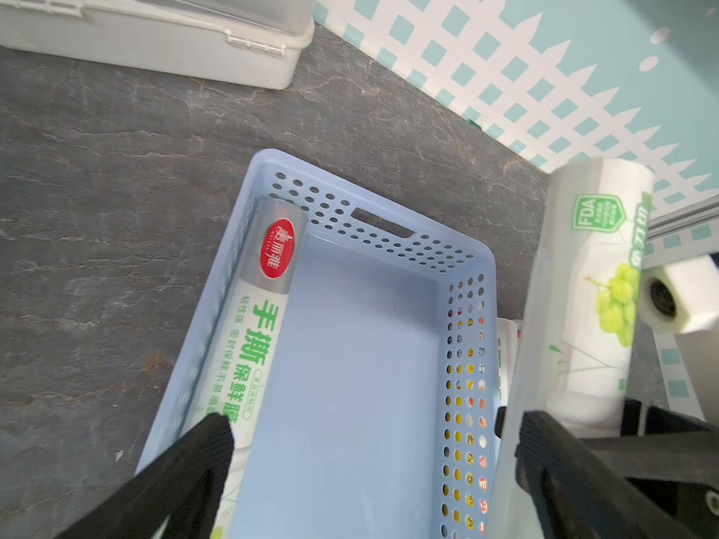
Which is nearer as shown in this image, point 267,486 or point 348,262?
point 267,486

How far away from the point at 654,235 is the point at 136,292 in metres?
0.99

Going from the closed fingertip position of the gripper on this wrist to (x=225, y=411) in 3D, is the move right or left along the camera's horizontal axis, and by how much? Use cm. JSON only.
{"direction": "left", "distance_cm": 9.3}

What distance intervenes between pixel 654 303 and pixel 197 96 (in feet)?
1.34

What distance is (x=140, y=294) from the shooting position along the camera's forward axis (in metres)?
0.25

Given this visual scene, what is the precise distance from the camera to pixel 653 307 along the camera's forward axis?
0.15 metres

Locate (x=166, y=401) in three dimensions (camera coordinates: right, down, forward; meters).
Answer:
(-0.105, 0.067, 0.170)

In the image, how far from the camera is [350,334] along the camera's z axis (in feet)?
1.01

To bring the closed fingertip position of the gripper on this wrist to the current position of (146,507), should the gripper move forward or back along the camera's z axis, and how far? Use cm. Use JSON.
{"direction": "back", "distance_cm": 2.7}

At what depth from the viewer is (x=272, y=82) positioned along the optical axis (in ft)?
1.13

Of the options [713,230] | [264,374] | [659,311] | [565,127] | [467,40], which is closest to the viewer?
[659,311]

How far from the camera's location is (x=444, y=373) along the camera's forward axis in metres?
0.33

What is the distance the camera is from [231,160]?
0.31 m

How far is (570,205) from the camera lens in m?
0.15

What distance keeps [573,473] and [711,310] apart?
0.13m

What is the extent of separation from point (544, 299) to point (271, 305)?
0.19 m

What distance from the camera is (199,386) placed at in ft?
0.70

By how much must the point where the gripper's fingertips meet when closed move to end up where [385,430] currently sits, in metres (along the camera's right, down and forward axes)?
(0.022, 0.098, 0.200)

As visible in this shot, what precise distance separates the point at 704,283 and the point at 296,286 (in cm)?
27.6

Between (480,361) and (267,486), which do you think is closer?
(267,486)

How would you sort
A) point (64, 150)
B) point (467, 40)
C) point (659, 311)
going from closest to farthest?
point (659, 311) → point (64, 150) → point (467, 40)

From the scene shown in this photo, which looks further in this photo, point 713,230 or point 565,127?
point 713,230

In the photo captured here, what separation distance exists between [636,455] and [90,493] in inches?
12.03

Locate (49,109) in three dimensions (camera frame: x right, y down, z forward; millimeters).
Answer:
(-259, -125, 259)

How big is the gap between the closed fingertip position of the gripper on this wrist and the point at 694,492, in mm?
127

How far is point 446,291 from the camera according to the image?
36.3cm

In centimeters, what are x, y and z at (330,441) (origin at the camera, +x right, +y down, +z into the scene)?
(-2.5, 14.3, 27.3)
